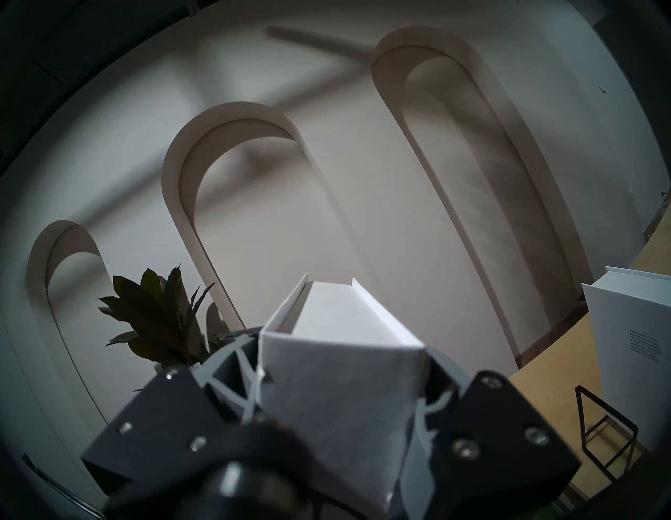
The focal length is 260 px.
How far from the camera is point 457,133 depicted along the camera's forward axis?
1522 millimetres

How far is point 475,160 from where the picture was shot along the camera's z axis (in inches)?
60.01

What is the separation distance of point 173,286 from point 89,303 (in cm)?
96.6

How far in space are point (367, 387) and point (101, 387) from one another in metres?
2.188

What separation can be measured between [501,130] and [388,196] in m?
1.020

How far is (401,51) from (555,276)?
6.037 ft

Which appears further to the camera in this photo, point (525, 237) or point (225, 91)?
point (525, 237)

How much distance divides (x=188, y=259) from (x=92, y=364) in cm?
112.0

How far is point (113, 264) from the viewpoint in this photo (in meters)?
1.239

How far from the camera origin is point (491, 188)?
5.006 ft

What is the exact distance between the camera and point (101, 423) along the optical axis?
1.348 meters

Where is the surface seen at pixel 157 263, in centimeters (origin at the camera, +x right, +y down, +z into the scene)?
(-91.0, 1.3, 125.2)

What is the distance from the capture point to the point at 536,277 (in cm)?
153.3

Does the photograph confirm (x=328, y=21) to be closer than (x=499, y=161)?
Yes

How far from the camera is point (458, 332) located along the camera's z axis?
132.4 cm

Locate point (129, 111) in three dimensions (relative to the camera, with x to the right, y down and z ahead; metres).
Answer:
(-1.188, -0.875, 1.250)

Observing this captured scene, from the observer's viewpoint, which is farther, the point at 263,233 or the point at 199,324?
the point at 263,233

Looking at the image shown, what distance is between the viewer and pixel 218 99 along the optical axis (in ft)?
4.189

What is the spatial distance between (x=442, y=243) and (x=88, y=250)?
7.045ft

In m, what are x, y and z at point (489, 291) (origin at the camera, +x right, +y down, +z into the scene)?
(0.986, 0.195, 1.522)

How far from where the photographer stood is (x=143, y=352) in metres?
0.977
